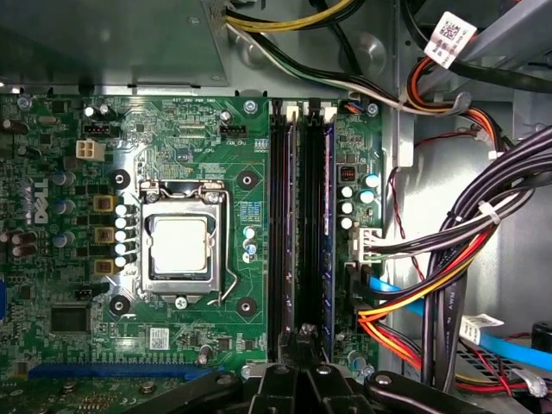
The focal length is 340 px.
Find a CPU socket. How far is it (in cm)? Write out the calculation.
Position in the image: (183, 228)
Edge pixels: (183, 181), (183, 295)
Apparent size = 295 - 181 = 114 px
Real size ~ 6.7 cm
Depth = focal length * real size / apparent size = 340 * 6.7 / 114 = 20.0 cm
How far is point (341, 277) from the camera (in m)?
0.20
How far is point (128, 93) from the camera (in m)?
0.21
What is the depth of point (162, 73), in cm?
19.2
